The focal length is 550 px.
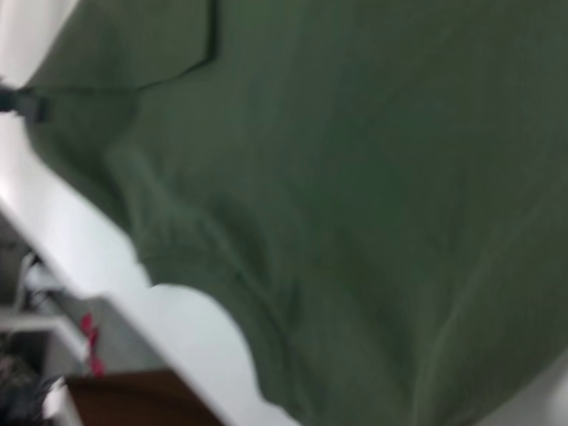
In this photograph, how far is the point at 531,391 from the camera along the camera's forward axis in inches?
8.33

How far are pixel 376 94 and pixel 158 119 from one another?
0.661 ft

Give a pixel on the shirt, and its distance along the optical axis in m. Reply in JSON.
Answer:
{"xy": [356, 175], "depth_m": 0.281}

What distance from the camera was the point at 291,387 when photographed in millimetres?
293

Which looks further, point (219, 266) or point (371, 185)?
point (219, 266)

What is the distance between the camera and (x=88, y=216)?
498 millimetres

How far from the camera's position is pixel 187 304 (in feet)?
1.231

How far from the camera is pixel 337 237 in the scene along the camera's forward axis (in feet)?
0.937

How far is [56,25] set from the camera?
58.8cm

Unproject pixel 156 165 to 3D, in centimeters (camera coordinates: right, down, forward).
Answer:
(-9.3, -3.5, 40.7)

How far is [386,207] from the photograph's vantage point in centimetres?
26.7

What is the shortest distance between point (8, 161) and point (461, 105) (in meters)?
0.566

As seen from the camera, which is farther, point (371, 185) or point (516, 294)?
point (371, 185)

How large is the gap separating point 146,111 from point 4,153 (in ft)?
1.043

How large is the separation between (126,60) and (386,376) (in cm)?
33.4

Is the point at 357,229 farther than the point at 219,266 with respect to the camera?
No

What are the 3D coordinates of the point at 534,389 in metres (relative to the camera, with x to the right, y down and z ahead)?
(0.095, 0.067, 0.211)

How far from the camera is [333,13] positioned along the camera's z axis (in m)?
0.305
